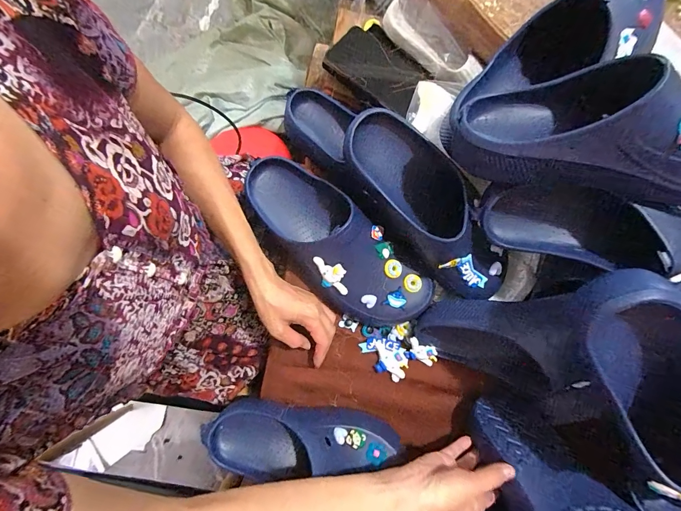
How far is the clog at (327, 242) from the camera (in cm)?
47.9
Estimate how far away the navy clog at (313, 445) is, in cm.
44.1
